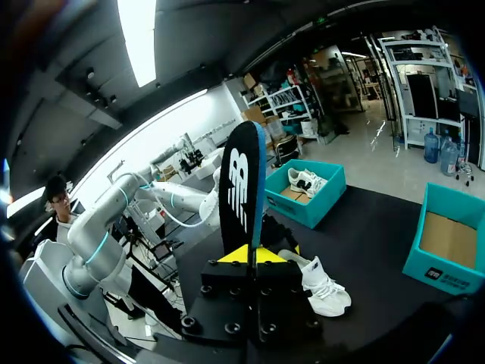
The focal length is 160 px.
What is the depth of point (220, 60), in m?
3.82
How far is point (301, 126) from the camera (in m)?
3.43
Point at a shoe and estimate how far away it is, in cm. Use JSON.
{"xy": [304, 181], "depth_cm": 79.9}
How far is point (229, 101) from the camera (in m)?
4.54
